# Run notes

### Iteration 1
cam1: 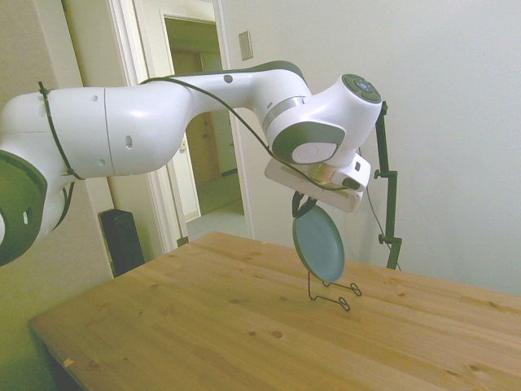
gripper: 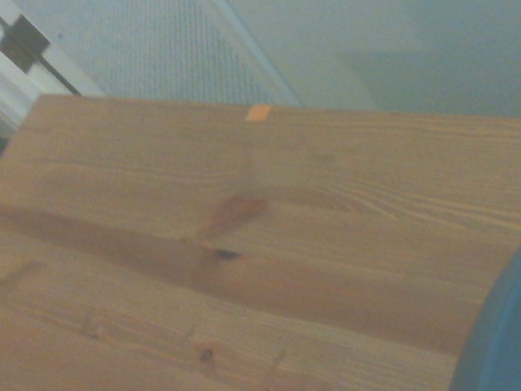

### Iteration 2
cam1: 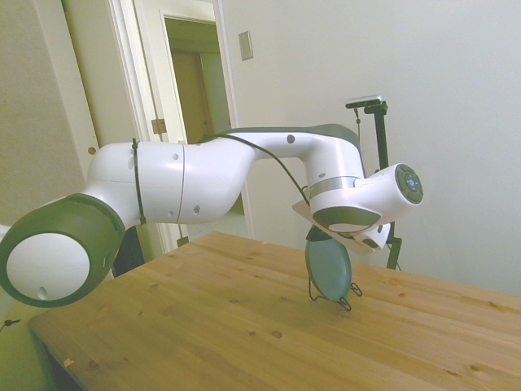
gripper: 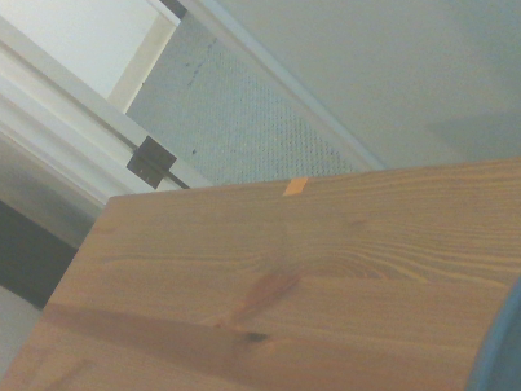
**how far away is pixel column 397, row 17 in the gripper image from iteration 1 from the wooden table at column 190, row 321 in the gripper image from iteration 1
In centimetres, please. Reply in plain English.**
Just about 55.3 cm.

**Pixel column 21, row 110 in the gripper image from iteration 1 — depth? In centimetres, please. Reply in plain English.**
Its depth is about 204.7 cm.

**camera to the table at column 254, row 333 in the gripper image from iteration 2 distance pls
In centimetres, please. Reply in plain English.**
About 53.0 cm from the camera.

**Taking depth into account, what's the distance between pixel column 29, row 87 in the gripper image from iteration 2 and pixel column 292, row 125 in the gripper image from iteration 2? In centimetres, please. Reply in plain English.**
75.3 cm

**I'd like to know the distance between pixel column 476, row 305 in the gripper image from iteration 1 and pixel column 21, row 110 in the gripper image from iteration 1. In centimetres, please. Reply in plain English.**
Around 177.8 cm, point to point.

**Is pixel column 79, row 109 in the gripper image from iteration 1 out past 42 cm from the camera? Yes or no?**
yes

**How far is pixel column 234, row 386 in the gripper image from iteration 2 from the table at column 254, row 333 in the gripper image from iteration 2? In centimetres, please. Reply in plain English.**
It's about 3.9 cm.

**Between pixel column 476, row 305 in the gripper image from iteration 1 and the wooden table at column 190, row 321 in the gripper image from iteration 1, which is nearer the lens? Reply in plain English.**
Pretty sure it's pixel column 476, row 305 in the gripper image from iteration 1.

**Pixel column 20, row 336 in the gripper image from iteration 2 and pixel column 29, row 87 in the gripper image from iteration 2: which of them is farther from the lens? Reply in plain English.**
Pixel column 20, row 336 in the gripper image from iteration 2 is the farther one.

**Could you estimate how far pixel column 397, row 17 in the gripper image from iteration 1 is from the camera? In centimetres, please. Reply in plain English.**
The depth is 97.0 cm.

